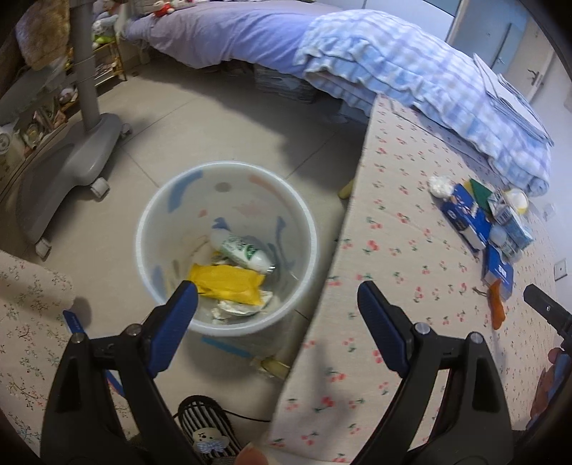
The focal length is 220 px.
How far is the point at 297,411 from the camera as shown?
0.431ft

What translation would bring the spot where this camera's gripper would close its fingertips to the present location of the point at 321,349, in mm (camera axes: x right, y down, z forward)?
(37, 69, 30)

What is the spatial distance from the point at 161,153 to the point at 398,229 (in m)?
0.716

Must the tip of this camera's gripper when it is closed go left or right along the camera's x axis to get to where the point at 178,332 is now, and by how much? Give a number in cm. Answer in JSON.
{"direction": "left", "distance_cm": 4.4}

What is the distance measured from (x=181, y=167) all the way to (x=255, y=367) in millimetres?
583

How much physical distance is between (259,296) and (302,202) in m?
0.147

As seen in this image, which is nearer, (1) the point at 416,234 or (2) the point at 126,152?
(1) the point at 416,234

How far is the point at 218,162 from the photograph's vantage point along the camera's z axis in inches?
9.44

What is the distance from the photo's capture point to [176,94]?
82.1 cm

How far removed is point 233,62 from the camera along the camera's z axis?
87.7 centimetres

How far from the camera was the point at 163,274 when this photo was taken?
229mm

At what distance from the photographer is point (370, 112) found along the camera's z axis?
0.489 meters

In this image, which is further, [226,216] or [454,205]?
[226,216]

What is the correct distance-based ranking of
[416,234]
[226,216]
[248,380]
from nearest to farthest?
[416,234], [226,216], [248,380]

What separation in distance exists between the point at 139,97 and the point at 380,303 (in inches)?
49.14

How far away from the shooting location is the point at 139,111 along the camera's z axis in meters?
0.758

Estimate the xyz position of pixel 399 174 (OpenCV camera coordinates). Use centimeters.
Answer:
(16.7, -7.0, 26.3)

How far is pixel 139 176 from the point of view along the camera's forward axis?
0.591 meters

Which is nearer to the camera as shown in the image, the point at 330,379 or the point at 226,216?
the point at 330,379

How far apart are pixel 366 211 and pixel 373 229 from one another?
0.075 feet

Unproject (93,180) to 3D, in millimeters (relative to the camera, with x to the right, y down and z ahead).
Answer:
(-574, -141, 500)

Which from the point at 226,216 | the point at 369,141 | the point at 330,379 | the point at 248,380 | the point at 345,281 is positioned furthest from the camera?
the point at 248,380

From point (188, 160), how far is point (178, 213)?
44.6cm

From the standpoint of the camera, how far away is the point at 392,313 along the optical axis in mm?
79

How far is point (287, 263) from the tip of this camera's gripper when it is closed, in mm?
168

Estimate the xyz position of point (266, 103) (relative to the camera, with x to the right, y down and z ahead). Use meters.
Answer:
(-0.043, -0.501, 0.807)

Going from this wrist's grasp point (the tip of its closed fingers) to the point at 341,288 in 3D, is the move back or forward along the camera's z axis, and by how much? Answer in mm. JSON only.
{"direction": "forward", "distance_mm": 56}
